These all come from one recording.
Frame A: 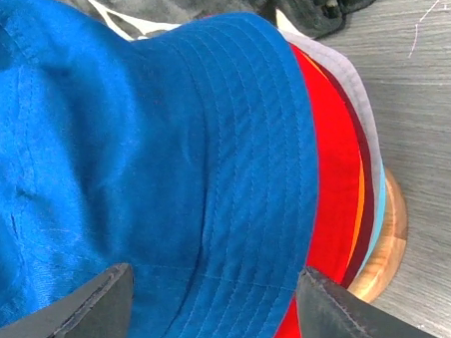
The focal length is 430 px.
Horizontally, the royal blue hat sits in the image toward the left.
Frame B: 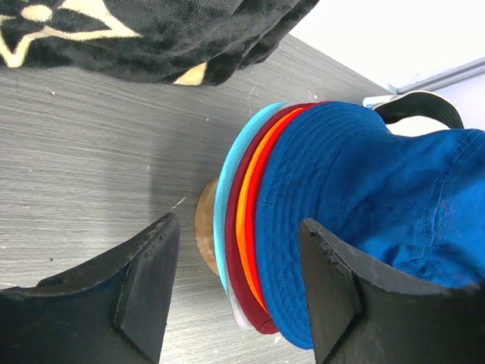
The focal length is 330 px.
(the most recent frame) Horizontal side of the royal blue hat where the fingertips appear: left
